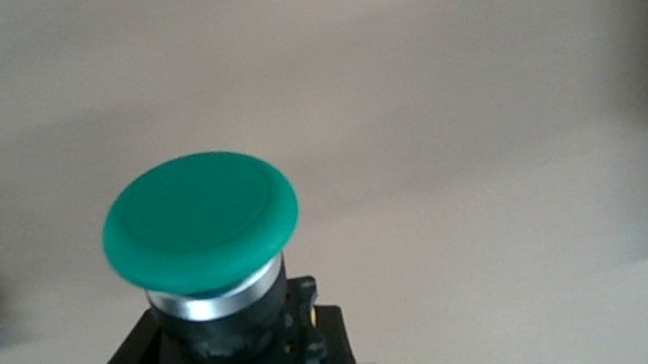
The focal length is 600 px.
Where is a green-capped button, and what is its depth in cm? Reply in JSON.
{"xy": [200, 222], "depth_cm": 11.7}
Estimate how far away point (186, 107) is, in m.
0.214
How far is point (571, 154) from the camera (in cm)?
23.6
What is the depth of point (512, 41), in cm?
21.1
